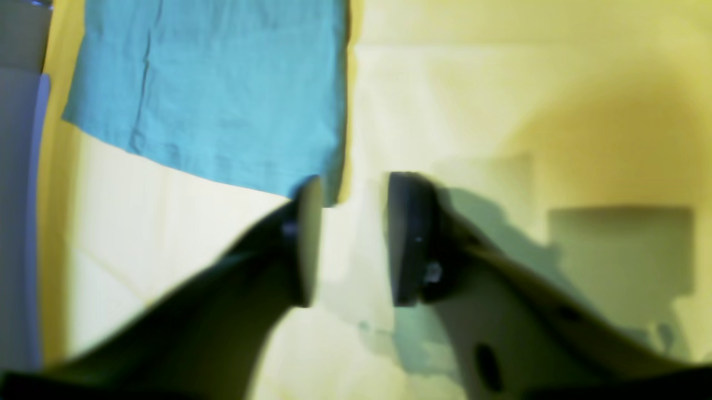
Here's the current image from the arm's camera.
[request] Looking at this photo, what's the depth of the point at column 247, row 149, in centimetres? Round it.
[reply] 22 cm
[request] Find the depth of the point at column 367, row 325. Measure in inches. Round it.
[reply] 7 in
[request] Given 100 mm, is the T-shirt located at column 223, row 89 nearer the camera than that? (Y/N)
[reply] N
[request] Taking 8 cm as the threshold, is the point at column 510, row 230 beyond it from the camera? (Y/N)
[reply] Y
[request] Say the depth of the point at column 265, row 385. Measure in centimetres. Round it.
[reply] 22 cm
